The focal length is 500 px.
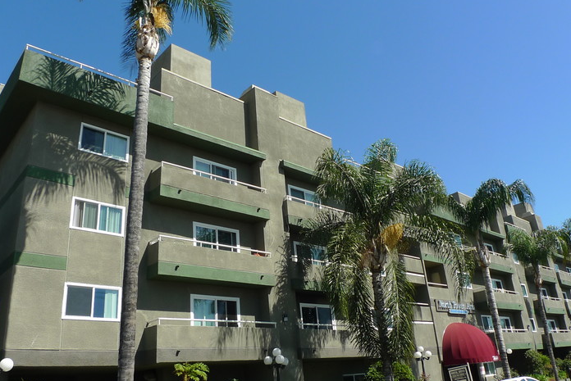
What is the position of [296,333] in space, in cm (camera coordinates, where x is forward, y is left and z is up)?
(2340, -52, -669)

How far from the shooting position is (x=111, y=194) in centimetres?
2035

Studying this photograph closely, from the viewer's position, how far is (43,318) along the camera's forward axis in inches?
665

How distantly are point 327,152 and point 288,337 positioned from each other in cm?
869

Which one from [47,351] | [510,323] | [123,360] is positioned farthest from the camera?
[510,323]

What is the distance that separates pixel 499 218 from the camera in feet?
156

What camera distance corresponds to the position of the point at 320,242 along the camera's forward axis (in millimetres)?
24478

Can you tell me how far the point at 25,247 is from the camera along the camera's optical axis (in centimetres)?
1736

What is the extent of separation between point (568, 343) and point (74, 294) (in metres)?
45.5

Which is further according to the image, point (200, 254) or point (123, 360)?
point (200, 254)

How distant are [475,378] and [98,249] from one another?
2733 centimetres

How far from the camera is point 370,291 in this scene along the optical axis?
2454 centimetres

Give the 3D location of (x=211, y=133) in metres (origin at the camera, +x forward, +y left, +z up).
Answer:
(24.76, 3.63, 2.81)

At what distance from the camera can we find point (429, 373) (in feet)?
94.5

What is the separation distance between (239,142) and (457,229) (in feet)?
38.6

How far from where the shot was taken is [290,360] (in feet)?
73.8

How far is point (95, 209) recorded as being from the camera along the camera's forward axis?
19.8 meters

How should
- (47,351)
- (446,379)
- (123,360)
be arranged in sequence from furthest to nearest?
(446,379), (47,351), (123,360)

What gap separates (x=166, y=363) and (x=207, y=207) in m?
6.99

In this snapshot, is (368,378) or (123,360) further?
(368,378)

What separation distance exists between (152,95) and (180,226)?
589 cm

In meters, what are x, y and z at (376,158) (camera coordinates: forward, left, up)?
(23.07, -4.20, 1.46)

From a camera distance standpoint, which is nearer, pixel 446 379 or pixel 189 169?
pixel 189 169
